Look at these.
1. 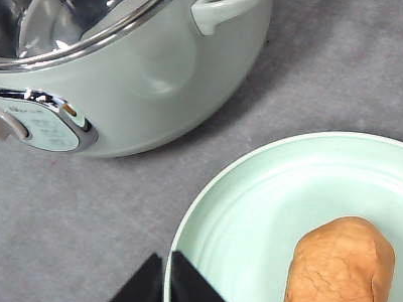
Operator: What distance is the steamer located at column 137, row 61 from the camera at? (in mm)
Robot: 262 mm
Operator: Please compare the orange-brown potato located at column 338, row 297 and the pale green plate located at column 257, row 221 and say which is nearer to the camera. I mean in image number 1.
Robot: the orange-brown potato
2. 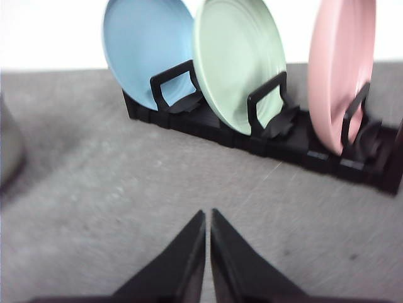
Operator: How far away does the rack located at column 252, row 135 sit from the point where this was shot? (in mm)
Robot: 365 mm
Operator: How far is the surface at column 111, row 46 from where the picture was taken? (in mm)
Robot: 408 mm
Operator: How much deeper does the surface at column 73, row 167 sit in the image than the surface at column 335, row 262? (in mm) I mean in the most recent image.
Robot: 151 mm
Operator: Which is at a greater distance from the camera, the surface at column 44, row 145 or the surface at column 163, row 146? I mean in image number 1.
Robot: the surface at column 163, row 146
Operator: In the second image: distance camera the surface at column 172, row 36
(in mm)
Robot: 503 mm
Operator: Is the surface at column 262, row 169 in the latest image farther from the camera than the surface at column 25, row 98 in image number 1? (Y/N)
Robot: Y
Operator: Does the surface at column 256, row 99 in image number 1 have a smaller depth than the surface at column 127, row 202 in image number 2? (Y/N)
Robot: N
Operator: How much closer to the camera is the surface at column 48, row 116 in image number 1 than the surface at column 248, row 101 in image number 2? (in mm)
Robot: 61 mm
